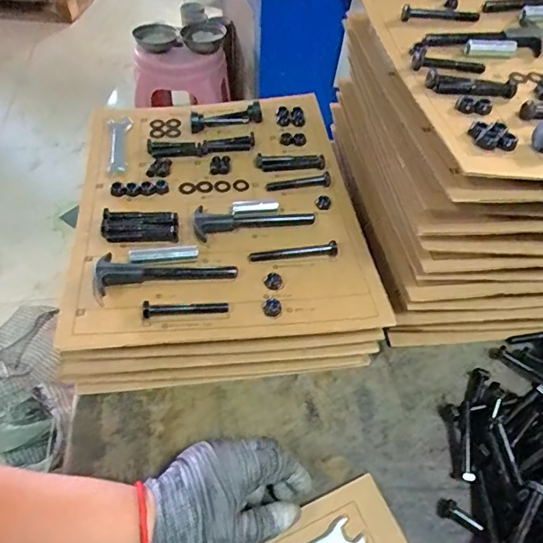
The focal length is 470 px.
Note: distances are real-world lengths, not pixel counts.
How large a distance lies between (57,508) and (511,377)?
44.4 centimetres

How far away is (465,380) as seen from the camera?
49.6cm

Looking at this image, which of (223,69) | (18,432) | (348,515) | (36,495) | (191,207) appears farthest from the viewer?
(223,69)

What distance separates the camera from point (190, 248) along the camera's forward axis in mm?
465

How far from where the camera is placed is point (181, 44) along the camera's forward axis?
58.05 inches

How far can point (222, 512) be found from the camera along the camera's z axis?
34.1cm

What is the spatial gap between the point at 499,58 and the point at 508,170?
21.4 cm

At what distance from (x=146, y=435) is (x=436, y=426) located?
11.14 inches

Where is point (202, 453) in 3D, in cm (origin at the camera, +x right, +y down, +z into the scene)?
(-5.7, 14.9, 38.3)

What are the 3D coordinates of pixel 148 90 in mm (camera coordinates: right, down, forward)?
(-410, -603, 1550)

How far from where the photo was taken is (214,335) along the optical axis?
415 millimetres

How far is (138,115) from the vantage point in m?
0.63

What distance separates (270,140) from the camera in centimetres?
61.0

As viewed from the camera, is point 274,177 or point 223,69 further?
point 223,69

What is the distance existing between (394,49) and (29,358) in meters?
0.88

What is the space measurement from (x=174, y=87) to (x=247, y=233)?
1243mm

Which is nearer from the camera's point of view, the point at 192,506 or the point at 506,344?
the point at 192,506

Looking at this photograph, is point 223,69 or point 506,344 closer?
point 506,344

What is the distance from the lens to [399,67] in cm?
46.7

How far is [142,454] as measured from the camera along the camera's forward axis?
1.416ft

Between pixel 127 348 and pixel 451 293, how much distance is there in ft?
1.04

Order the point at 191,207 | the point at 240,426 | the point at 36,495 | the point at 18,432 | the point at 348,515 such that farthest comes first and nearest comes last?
the point at 18,432
the point at 191,207
the point at 240,426
the point at 348,515
the point at 36,495

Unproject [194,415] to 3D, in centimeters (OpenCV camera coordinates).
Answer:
(-7.6, 14.2, 45.8)
